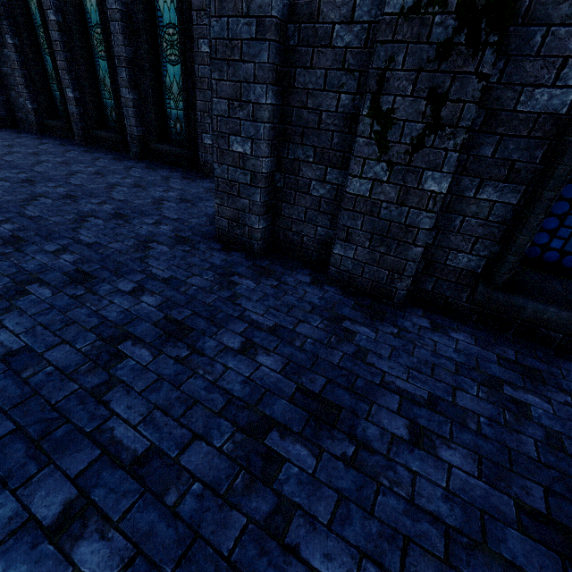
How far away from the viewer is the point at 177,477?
165cm

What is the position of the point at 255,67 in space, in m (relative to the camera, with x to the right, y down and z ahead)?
(-0.34, -2.39, 3.13)

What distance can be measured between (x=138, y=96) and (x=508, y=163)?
9835 mm

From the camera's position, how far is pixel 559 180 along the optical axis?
2328 mm

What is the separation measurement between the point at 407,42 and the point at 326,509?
3.51 metres

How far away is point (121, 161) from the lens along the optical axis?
879cm

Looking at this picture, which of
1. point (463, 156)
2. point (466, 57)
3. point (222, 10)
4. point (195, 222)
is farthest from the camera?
point (195, 222)

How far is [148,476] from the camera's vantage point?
5.38 feet

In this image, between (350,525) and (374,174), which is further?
(374,174)

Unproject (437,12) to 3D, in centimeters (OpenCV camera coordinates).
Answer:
(120, -217, 227)

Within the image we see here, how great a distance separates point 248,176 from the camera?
147 inches

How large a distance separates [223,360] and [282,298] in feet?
3.71

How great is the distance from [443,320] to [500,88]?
2267 mm

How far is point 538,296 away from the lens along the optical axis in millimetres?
2830

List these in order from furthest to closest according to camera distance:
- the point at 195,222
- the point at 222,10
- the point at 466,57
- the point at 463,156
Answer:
the point at 195,222
the point at 222,10
the point at 463,156
the point at 466,57

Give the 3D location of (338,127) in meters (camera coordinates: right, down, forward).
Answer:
(0.59, -1.79, 3.23)

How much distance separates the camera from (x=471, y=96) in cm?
237

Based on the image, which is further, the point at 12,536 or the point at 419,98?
the point at 419,98

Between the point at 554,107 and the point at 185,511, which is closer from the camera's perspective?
the point at 185,511

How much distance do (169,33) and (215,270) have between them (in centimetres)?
772

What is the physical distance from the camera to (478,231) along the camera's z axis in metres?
2.98

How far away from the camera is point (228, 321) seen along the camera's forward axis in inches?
114

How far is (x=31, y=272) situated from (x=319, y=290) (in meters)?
3.33
